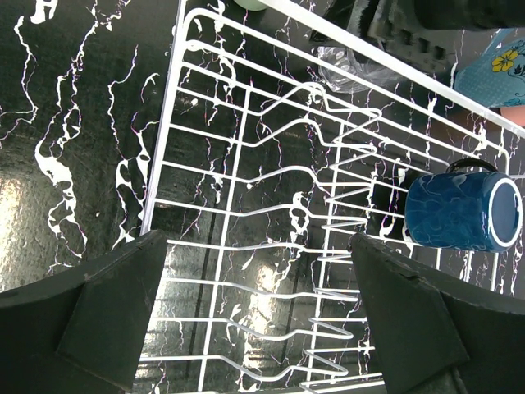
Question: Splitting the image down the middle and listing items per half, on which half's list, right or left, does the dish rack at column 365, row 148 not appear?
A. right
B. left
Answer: B.

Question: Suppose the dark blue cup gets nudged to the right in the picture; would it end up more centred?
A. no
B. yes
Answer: A.

